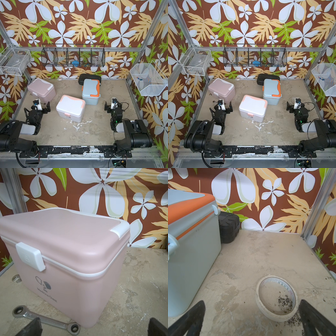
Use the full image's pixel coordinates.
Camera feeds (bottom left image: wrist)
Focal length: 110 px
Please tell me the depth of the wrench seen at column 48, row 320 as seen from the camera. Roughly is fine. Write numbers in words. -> twenty-one centimetres
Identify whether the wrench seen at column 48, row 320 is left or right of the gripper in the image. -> left
